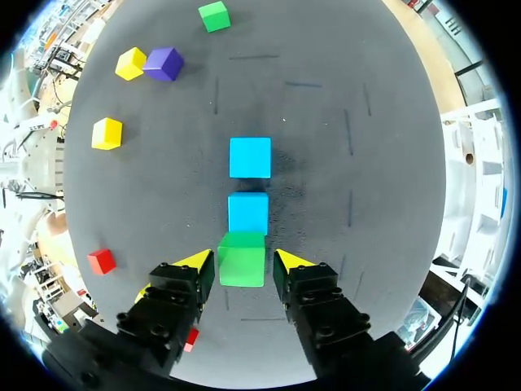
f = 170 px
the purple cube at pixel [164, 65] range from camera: 12.3cm
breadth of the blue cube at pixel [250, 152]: 3.0cm
